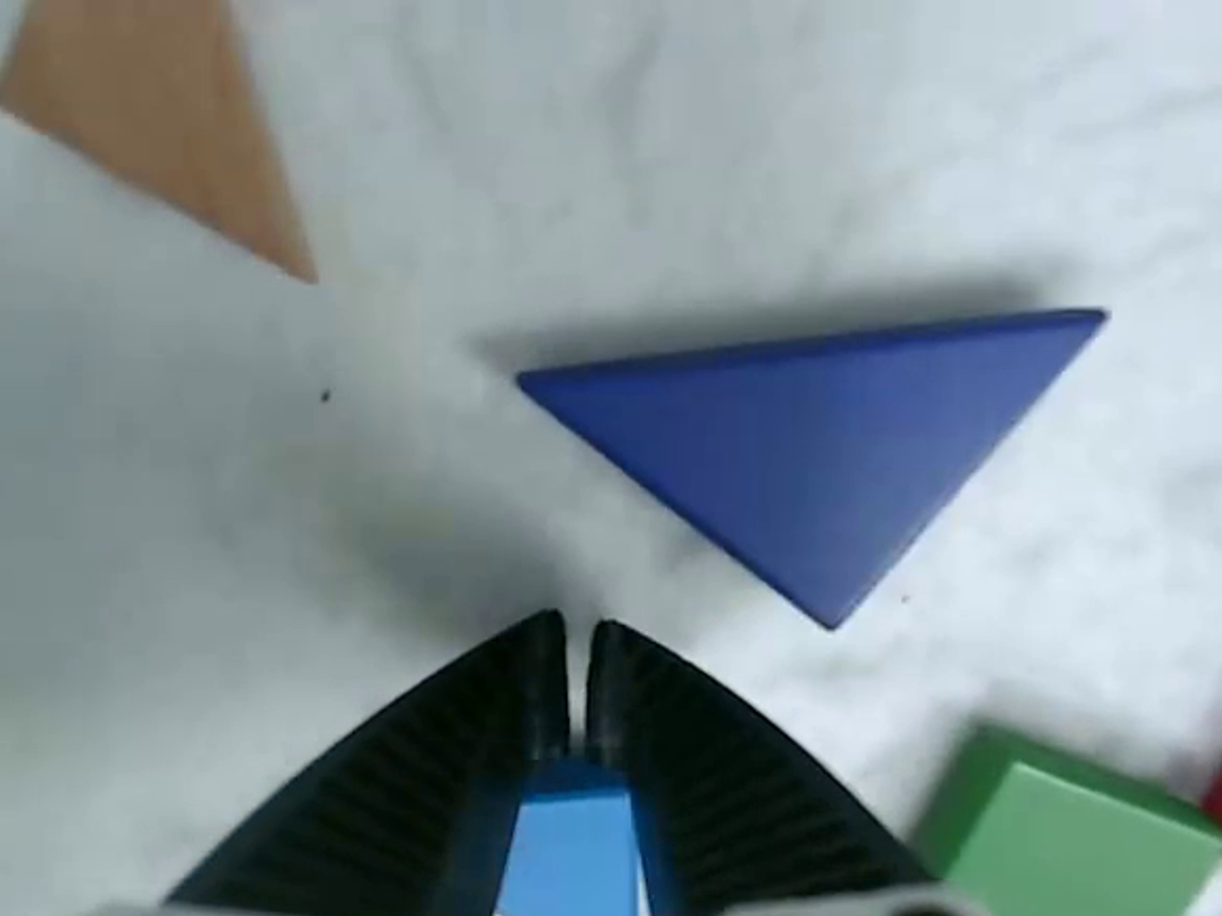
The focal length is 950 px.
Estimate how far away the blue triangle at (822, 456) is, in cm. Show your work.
True size ≈ 3.6 cm
Opposite edges: (810, 335), (839, 625)
Size in pixels = √((839 - 810)² + (625 - 335)²) = 291 px
Depth = focal length × true size / size in pixels = 950 × 3.6 / 291 = 11.8 cm
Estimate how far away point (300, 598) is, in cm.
11.7
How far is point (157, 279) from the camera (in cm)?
10.6
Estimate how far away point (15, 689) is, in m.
0.117
